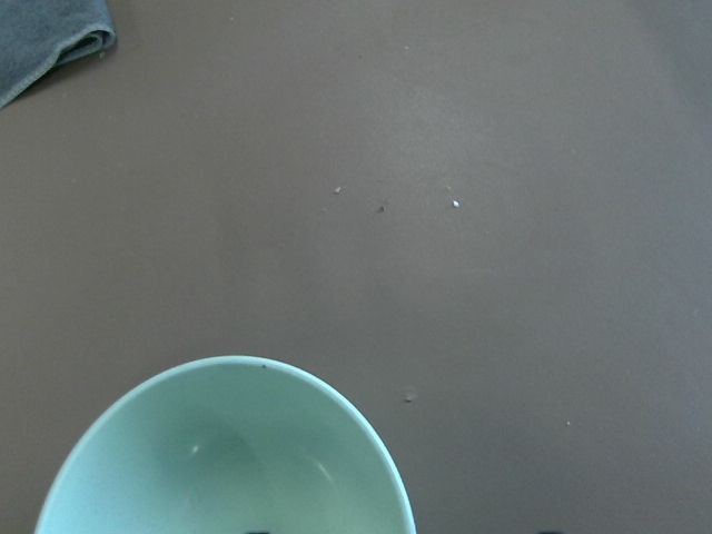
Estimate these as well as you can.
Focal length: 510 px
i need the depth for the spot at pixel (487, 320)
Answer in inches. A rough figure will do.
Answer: About 9 inches.
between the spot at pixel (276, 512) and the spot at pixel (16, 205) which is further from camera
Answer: The spot at pixel (16, 205).
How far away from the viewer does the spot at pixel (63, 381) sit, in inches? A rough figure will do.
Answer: About 10 inches.
